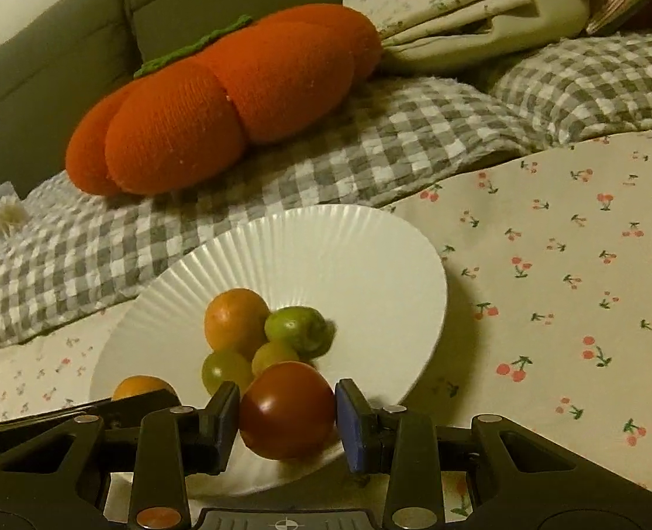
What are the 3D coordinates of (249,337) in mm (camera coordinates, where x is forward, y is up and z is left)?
(237, -40, 42)

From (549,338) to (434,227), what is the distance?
0.119m

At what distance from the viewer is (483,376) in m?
0.194

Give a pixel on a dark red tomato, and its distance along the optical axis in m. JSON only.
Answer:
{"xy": [287, 409], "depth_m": 0.124}

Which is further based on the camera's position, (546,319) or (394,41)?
(394,41)

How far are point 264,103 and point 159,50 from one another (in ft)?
1.990

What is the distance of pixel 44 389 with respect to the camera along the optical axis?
308mm

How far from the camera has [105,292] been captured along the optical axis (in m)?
0.360

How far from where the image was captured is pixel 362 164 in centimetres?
34.2

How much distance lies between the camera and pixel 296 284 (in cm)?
28.0

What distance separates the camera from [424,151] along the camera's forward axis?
0.329 metres

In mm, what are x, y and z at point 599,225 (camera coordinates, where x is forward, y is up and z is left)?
(239, 27, -176)

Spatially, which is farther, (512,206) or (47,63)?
(47,63)

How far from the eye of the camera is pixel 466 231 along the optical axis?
28.1 centimetres

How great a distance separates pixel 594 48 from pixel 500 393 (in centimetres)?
39.3

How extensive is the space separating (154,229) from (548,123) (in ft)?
1.210

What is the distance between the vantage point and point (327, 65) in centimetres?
33.2

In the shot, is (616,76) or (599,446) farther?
(616,76)
